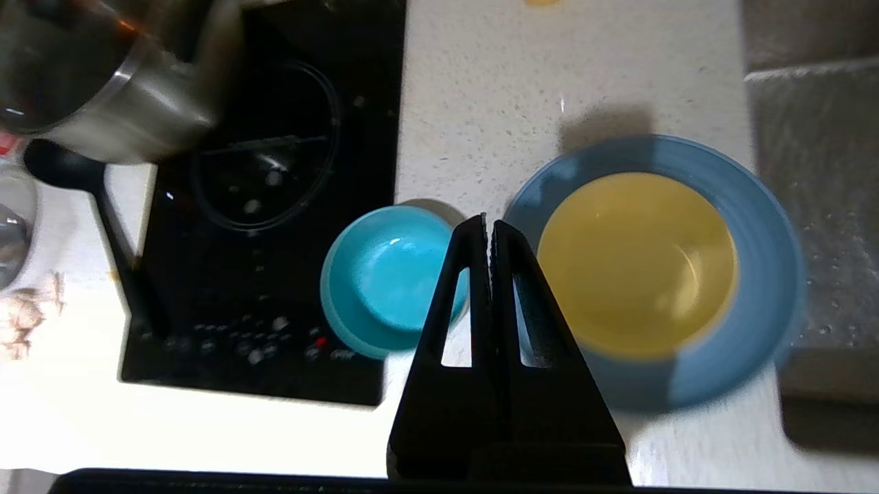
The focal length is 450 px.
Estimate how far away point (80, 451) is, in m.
0.461
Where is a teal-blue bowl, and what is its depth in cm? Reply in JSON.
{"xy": [385, 275], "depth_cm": 38.2}
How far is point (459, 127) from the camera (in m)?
0.404
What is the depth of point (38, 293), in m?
0.513
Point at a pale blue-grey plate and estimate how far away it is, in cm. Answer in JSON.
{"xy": [762, 227], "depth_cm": 30.3}
